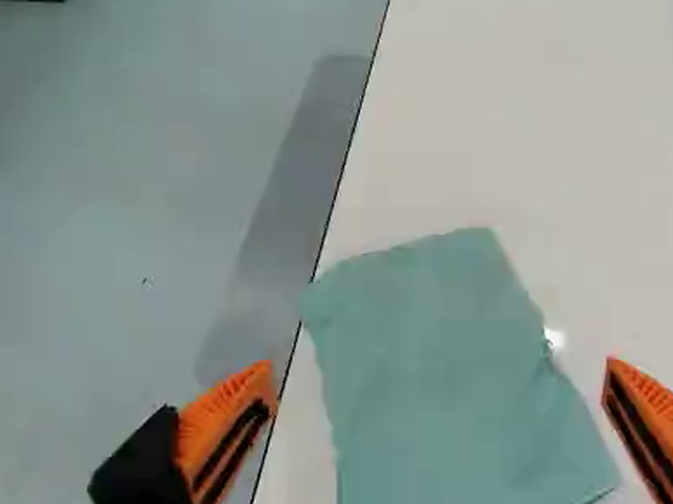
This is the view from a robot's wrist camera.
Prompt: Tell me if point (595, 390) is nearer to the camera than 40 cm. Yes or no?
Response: Yes.

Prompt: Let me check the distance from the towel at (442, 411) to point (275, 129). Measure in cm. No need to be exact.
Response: 133 cm.

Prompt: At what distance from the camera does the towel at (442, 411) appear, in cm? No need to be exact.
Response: 27 cm.

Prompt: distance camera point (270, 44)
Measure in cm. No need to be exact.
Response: 163 cm.

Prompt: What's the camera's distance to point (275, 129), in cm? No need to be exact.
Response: 148 cm.

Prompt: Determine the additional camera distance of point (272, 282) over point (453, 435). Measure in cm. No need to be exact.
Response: 101 cm.

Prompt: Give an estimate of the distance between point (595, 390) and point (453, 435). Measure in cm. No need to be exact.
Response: 11 cm.

